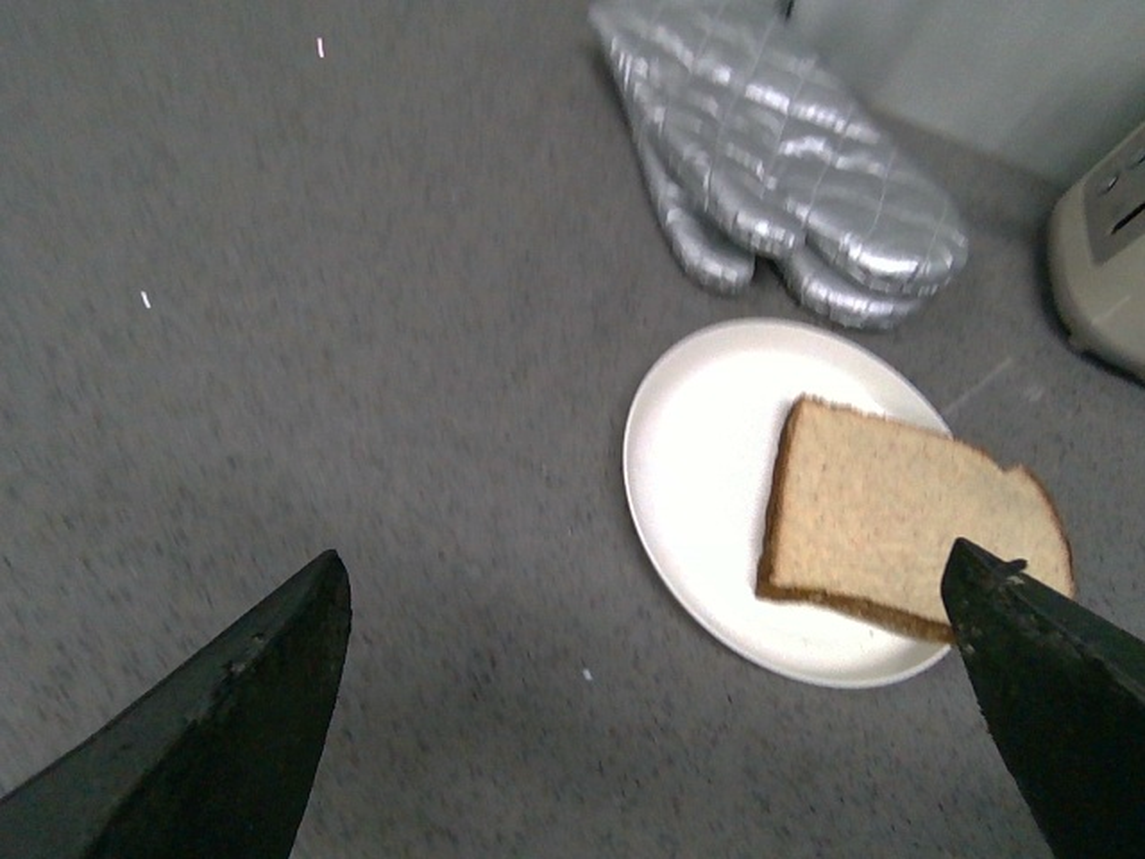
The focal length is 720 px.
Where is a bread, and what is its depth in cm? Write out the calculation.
Position in the image: (895, 519)
Edge pixels: (771, 492), (1072, 573)
Apparent size = √((1072 − 771)² + (573 − 492)²) = 312 px
Actual size ≈ 14.2 cm
Depth = focal length × actual size / apparent size = 720 × 14.2 / 312 = 32.8 cm
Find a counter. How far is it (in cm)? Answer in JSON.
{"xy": [324, 269], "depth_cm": 36.3}
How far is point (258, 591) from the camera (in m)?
0.277
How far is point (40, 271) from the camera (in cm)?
32.8
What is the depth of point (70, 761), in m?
0.063
